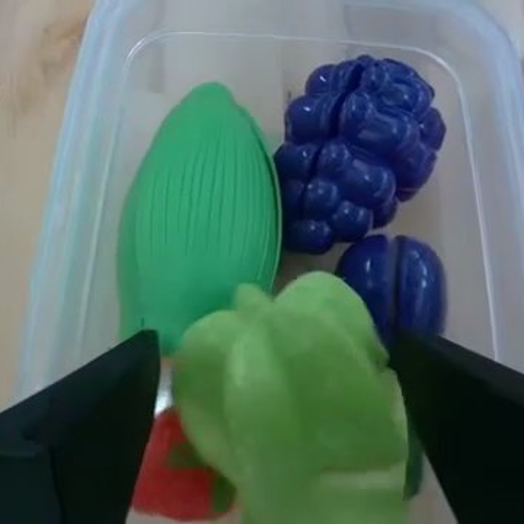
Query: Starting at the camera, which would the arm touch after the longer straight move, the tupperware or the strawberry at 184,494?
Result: The tupperware.
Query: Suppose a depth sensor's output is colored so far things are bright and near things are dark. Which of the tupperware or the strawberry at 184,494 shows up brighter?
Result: The tupperware.
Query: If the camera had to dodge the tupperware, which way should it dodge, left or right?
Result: Right.
